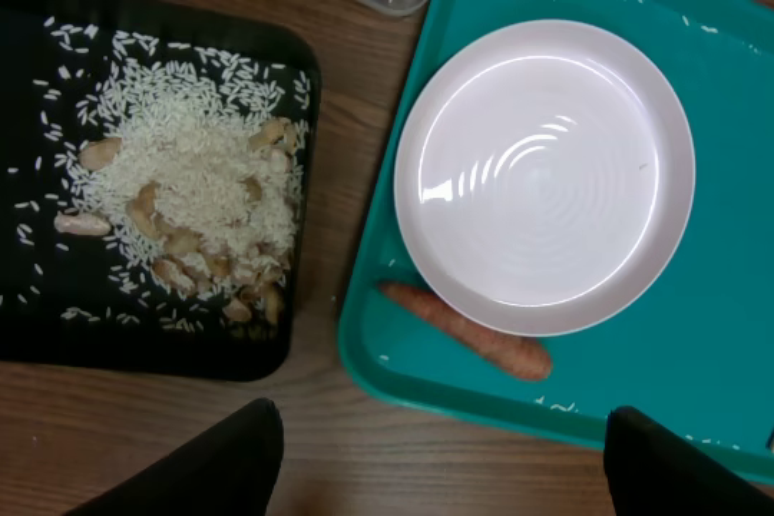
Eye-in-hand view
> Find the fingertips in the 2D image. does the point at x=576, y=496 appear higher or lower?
The point at x=576, y=496 is lower in the 2D image.
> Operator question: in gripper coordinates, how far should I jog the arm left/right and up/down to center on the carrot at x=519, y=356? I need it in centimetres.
Aligning the claw with the carrot at x=519, y=356 in the gripper's own frame takes 4.7 centimeters right and 11.0 centimeters down.
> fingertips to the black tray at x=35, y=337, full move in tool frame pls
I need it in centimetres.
It's 23.7 centimeters left, 8.6 centimeters down and 14.8 centimeters forward in the gripper's frame.
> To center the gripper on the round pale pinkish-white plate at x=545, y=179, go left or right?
That's right.
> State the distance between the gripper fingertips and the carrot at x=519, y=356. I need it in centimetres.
Looks like 20.4 centimeters.
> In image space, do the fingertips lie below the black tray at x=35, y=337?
Yes.
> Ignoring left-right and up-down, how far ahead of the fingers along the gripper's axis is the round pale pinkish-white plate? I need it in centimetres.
21.5 centimeters along the approach axis.
